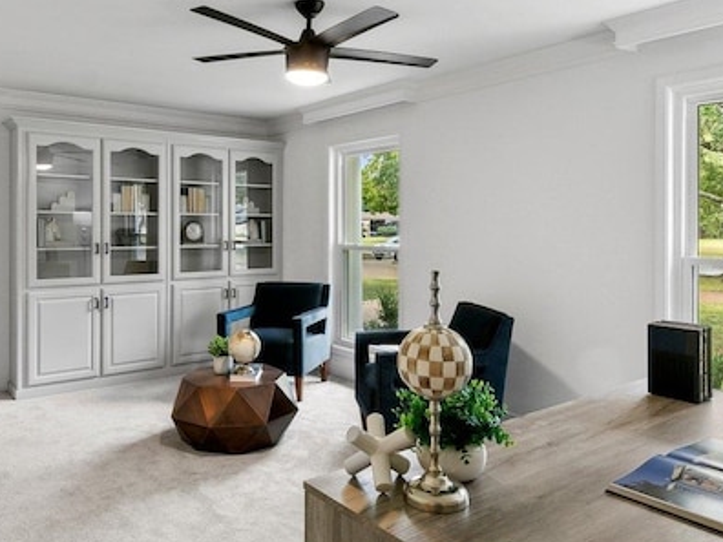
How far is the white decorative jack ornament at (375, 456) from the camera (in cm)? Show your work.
Edges: (347, 432), (408, 471)
Real size ≈ 16.3 cm
Apparent size = sqrt((408 - 347)^2 + (471 - 432)^2) = 72 px
Focal length ≈ 630 px
Distance = focal length * real size / apparent size = 630 * 16.3 / 72 = 142.6 cm
